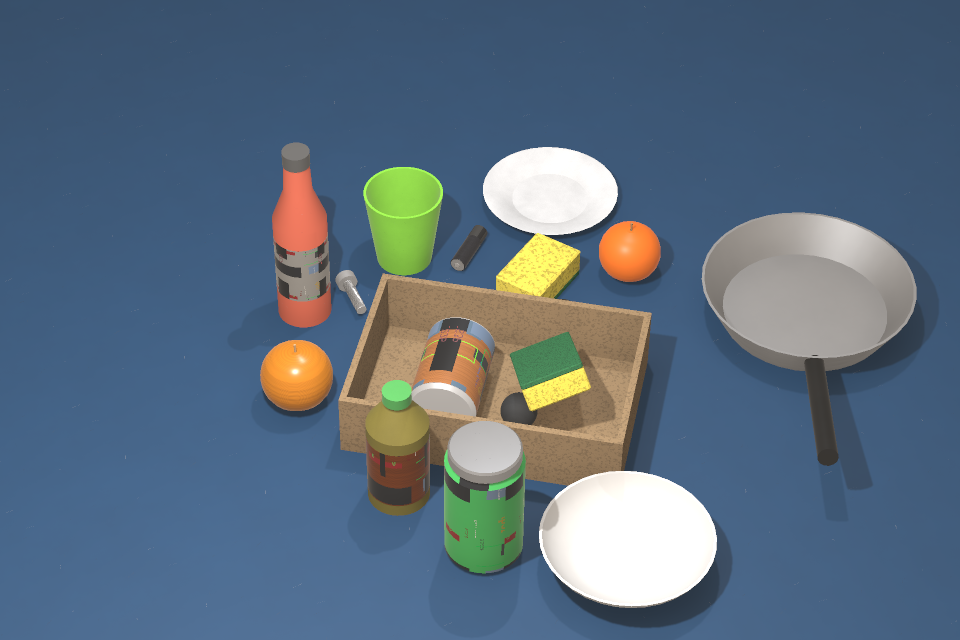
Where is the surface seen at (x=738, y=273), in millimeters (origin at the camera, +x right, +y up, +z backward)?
(298, 54, -2629)

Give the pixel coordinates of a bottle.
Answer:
(301, 244)

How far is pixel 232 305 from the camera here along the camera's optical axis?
2.59m

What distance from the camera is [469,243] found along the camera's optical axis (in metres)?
2.64

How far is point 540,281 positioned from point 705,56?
1.701 ft

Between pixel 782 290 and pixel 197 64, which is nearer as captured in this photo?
pixel 782 290

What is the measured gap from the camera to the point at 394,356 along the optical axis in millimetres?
2527

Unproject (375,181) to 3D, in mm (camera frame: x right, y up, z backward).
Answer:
(-119, 158, -2604)

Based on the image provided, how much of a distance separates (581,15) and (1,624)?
118.5cm

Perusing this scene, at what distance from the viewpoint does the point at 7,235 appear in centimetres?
267.1

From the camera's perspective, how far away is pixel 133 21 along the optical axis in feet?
9.76

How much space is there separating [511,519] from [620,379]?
30.5 centimetres

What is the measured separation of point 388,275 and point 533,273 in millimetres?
173

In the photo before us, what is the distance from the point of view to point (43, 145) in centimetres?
279.0

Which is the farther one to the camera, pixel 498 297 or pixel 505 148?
pixel 505 148

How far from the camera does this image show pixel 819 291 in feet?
8.56

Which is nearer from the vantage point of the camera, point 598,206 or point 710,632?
point 710,632

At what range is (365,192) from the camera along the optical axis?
258.1cm

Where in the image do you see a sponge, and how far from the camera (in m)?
[550,371], 2.381 m
